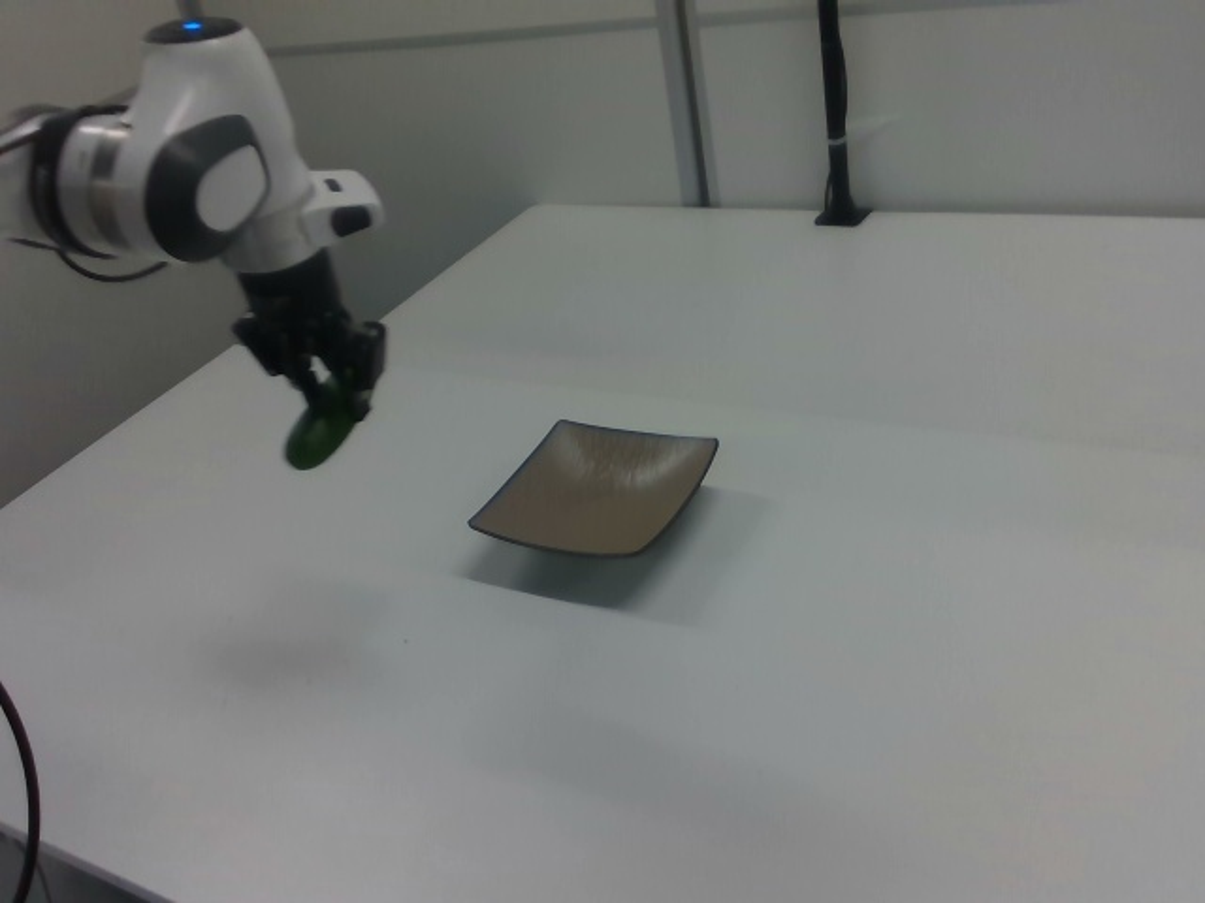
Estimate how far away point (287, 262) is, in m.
0.883
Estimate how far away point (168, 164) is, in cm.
74.2
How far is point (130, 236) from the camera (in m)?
0.760
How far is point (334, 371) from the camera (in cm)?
97.5
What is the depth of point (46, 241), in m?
0.798
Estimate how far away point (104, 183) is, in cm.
74.7
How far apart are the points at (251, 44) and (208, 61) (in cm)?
4.1
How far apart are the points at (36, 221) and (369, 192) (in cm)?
24.2
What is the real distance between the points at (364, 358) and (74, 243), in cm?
24.4
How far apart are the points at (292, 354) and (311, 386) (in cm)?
5.4
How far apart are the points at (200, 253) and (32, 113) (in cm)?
16.1
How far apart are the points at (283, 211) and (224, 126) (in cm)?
9.1
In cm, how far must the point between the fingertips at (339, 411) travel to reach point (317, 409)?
2.1
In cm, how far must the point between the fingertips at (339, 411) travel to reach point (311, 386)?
3.3
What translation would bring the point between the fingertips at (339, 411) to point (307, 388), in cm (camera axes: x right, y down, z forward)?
-2.5, -2.0, -1.6
